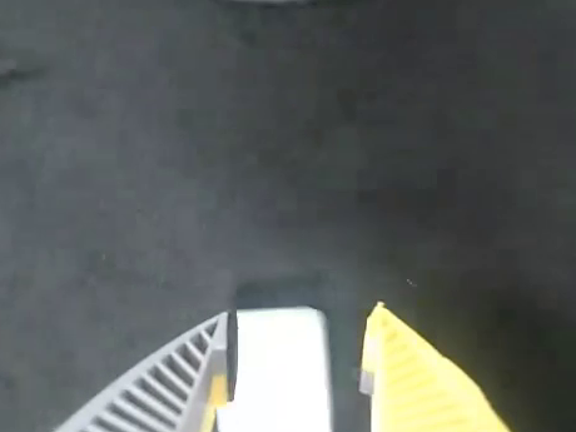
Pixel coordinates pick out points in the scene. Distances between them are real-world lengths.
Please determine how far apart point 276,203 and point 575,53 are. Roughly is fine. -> about 4 inches
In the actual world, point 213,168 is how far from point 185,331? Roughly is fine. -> about 2 inches
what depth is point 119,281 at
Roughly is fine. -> about 7 inches
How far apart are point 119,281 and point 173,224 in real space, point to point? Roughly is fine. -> about 1 inch
